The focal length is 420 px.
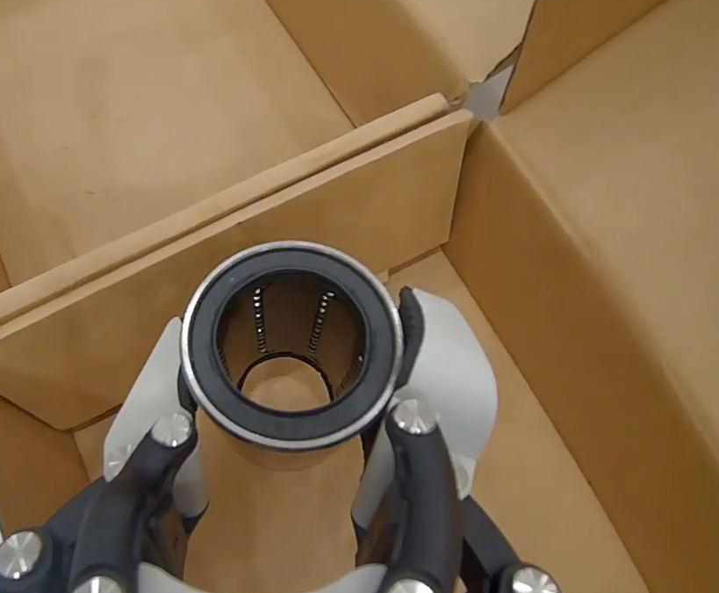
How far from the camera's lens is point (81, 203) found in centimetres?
19.9

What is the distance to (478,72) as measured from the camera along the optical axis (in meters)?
0.166

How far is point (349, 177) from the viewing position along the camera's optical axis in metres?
0.150

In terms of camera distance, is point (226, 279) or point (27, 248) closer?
point (226, 279)

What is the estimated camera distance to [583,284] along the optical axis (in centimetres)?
14.7

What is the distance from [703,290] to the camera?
0.439ft

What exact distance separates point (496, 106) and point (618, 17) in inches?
1.58

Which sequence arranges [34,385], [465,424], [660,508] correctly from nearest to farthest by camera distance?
[465,424]
[34,385]
[660,508]

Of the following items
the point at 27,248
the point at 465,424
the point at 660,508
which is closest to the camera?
the point at 465,424

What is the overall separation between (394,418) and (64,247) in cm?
19.5

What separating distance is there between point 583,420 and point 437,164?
0.367 ft

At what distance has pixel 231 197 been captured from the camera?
14.1 cm

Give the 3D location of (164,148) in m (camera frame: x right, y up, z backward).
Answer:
(-0.104, 0.080, -0.213)

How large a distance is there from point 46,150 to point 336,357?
20.8 cm

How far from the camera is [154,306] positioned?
0.139 metres

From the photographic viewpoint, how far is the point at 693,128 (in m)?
0.135

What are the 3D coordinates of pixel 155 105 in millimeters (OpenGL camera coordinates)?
(-112, 107, -221)

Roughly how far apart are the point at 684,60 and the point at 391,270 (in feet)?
0.396

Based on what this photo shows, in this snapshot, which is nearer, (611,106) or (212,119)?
(611,106)

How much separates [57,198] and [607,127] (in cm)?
24.0

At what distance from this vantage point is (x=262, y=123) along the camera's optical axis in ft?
0.735

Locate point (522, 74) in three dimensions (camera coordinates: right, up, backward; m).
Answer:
(0.048, 0.067, -0.138)

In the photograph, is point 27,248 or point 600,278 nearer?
point 600,278
